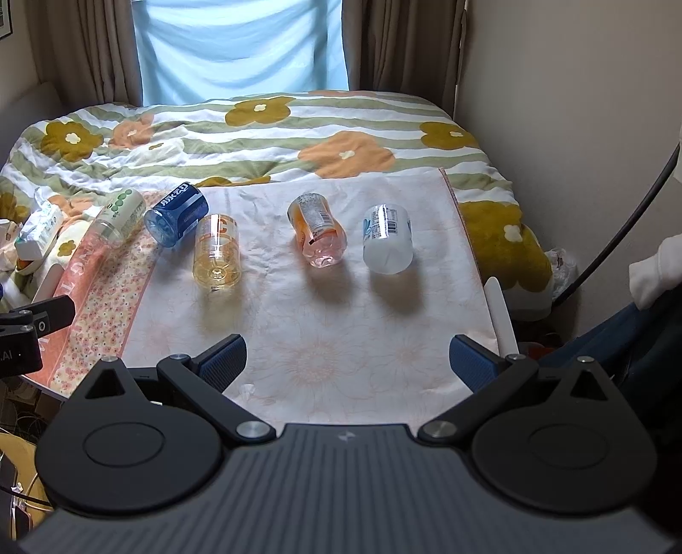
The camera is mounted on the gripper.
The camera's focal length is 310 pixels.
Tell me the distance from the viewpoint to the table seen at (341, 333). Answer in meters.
0.341 m
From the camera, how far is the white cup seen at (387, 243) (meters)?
0.360 m
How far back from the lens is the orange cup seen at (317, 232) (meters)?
0.363 m
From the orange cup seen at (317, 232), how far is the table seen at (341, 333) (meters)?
0.117 m
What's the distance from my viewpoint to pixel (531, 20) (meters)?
0.663 m
